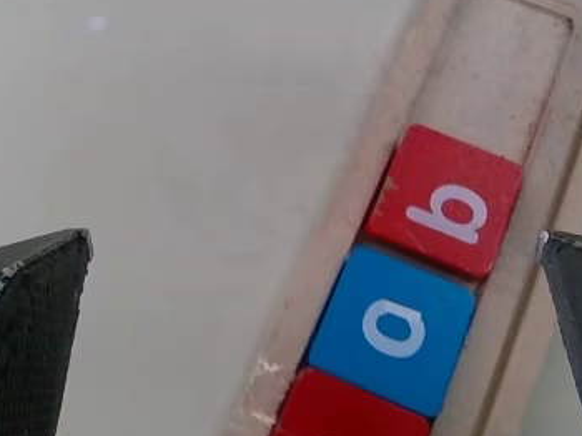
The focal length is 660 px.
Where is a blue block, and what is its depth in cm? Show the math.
Location: (391, 335)
Edge pixels: (330, 303), (457, 356)
Apparent size = sqrt((457 - 330)^2 + (356 - 303)^2) = 138 px
True size ≈ 3.1 cm
Distance from the camera = focal length * true size / apparent size = 660 * 3.1 / 138 = 14.8 cm
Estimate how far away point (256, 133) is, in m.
0.171
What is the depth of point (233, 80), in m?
0.176
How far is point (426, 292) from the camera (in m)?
0.151
